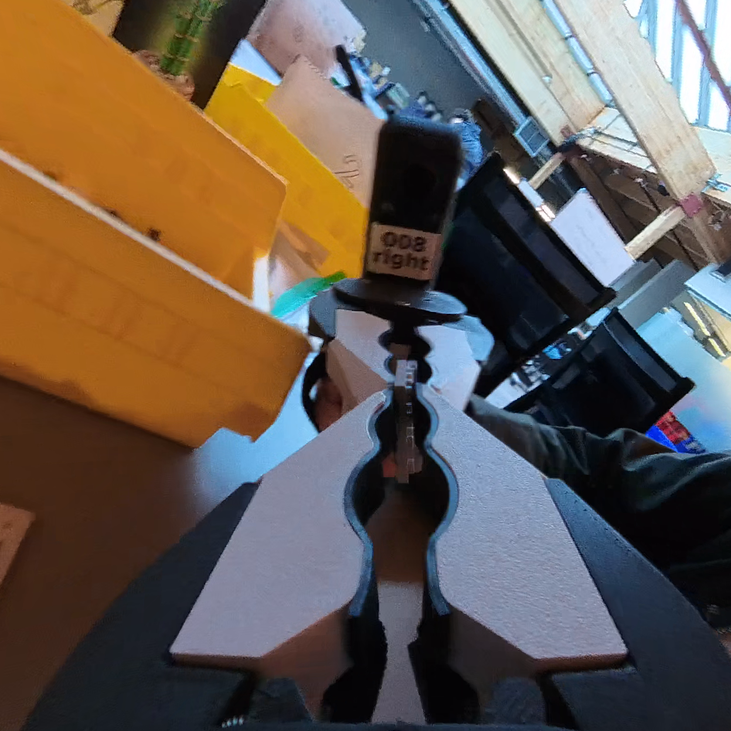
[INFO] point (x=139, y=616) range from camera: 6.9 centimeters
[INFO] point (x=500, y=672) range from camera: 5.9 centimeters
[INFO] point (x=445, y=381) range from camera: 17.8 centimeters
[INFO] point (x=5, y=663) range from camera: 15.0 centimeters
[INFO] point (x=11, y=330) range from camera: 21.3 centimeters
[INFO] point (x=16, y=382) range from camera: 23.3 centimeters
